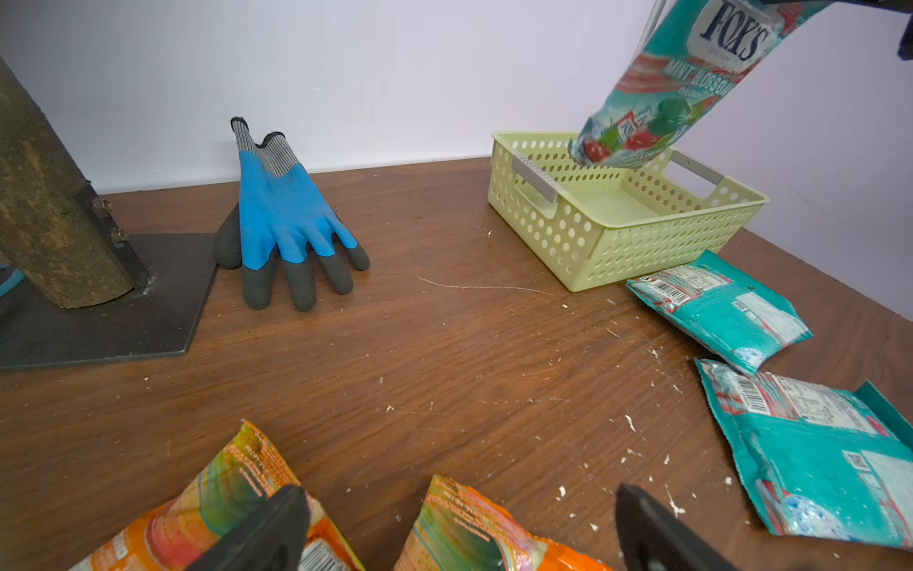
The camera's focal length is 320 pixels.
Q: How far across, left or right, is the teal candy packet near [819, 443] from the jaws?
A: 27.4 centimeters to the right.
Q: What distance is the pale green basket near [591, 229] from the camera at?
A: 29.5 centimeters.
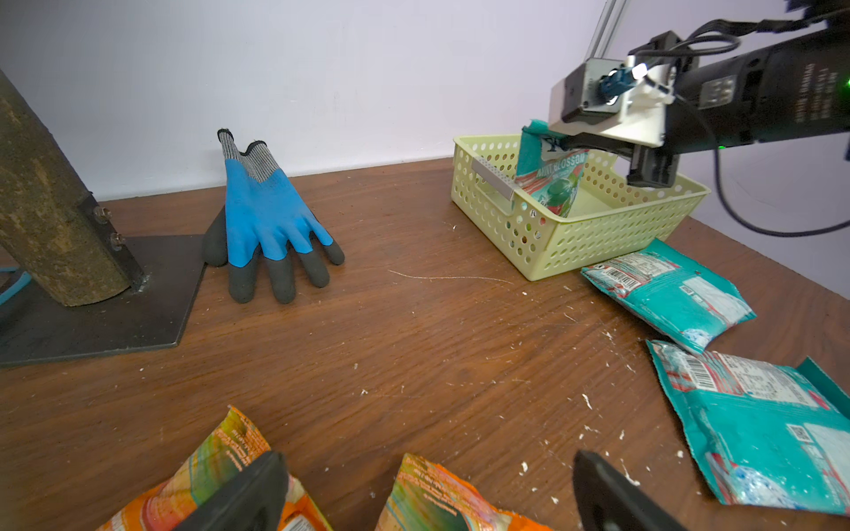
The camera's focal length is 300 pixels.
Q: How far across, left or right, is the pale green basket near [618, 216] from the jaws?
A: 21.2 centimeters to the right.
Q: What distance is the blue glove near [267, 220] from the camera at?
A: 32.0 centimeters.
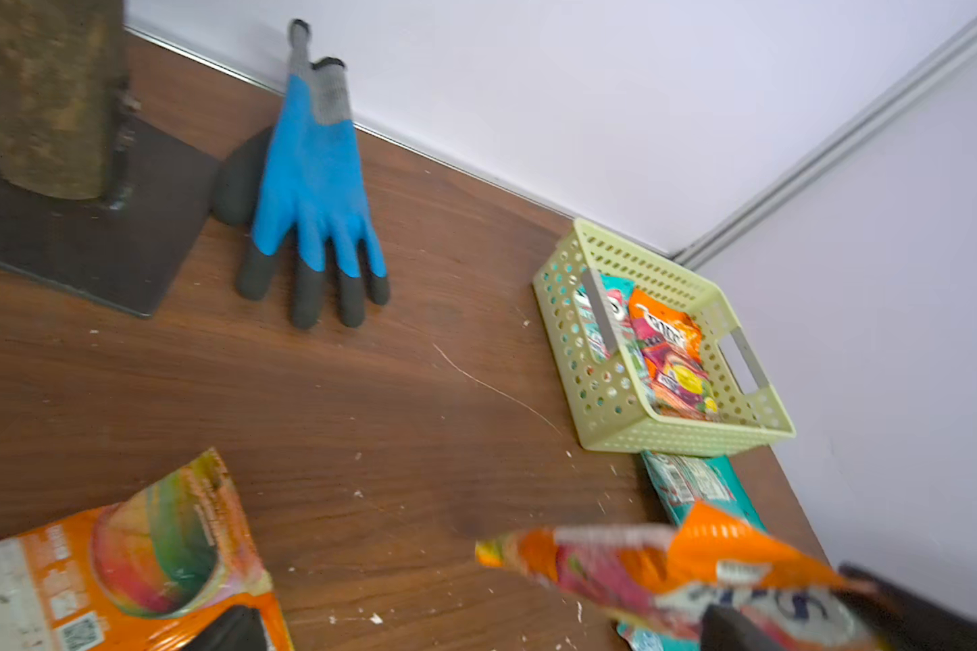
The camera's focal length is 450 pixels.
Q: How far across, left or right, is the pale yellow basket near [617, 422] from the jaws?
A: 12.1 centimeters to the right.
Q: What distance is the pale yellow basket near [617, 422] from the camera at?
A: 39.0 centimeters.
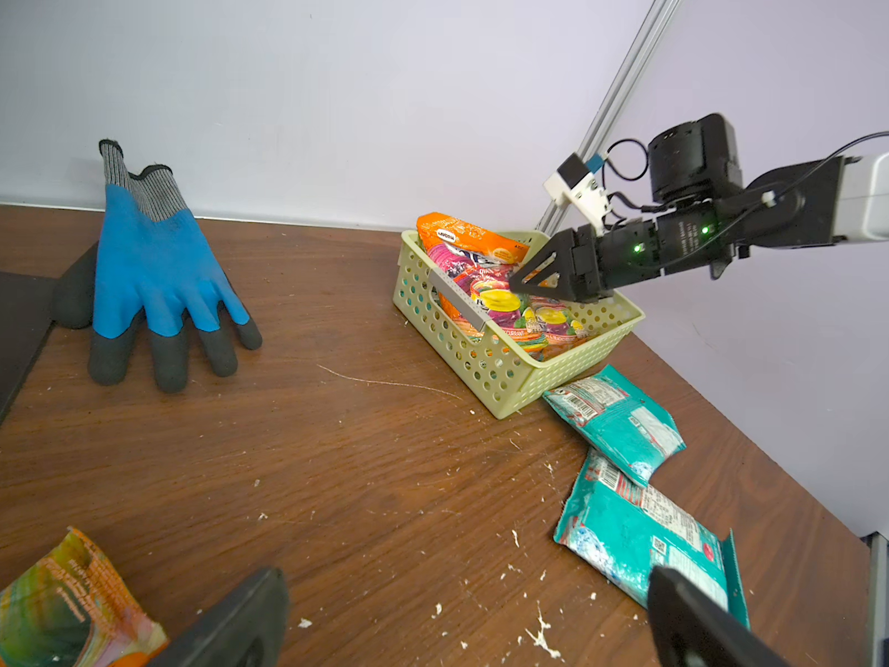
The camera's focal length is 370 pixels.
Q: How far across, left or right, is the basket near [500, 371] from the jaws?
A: 3.7 centimeters to the right.
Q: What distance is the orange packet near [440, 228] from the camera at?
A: 43.6 centimeters.
